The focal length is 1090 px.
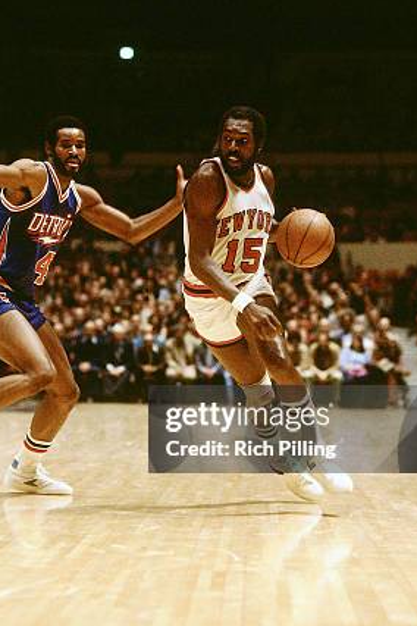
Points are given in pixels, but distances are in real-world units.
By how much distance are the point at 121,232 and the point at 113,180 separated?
1680 cm

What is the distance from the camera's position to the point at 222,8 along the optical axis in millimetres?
18224

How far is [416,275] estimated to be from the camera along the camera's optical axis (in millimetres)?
17838

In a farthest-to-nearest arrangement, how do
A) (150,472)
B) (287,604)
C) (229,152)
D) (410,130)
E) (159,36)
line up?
(410,130), (159,36), (150,472), (229,152), (287,604)

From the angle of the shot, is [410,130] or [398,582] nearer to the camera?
[398,582]

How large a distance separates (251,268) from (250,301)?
457 mm

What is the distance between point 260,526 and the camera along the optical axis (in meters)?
4.54

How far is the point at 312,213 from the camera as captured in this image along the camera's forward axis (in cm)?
544

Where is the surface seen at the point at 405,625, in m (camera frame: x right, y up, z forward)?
(0.51, -0.80, 2.85)

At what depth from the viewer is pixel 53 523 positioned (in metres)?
4.50

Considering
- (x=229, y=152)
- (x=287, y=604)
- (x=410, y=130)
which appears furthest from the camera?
(x=410, y=130)

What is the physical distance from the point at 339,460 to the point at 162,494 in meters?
2.33

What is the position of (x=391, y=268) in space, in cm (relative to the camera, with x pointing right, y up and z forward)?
(323, 79, 1932)

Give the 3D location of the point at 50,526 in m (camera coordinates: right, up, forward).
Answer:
(-0.63, -0.86, 4.42)

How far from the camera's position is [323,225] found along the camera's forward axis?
535 cm

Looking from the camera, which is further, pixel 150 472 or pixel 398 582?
pixel 150 472

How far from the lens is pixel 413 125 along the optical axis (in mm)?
22964

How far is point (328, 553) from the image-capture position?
12.7 feet

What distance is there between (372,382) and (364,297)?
2.97m

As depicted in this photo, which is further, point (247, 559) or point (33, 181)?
point (33, 181)

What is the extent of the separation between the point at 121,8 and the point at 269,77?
17.6 feet

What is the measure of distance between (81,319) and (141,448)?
6308 millimetres

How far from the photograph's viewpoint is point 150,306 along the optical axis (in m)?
14.8
